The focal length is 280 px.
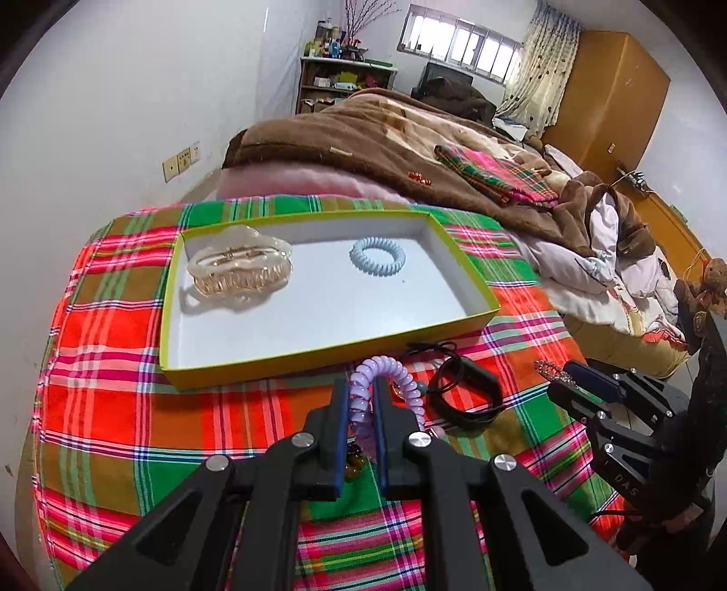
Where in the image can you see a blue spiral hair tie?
[377, 257]

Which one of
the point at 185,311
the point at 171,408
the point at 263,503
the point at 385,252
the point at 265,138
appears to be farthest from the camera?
the point at 265,138

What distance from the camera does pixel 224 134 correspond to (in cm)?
109.0

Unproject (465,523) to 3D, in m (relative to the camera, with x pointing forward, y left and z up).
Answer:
(0.044, -0.022, -0.044)

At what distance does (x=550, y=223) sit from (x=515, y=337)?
1.946 feet

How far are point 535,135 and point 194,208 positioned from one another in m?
2.694

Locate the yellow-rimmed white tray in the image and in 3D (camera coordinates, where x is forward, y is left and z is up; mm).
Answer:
(318, 359), at (188, 28, -32)

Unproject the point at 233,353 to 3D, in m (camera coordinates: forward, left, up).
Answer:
(0.194, 0.095, -0.030)

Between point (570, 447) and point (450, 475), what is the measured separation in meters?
0.240

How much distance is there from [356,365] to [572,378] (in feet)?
0.579

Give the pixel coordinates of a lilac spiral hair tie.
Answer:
(400, 387)

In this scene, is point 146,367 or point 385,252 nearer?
point 146,367

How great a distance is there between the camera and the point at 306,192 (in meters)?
0.434

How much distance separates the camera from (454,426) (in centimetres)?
19.3

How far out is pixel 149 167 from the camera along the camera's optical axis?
708mm

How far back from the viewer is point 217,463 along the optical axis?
61 mm

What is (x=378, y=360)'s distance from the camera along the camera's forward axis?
0.139 metres

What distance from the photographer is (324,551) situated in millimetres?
125

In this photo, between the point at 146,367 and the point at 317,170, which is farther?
the point at 317,170

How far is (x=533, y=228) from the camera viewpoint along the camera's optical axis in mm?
505
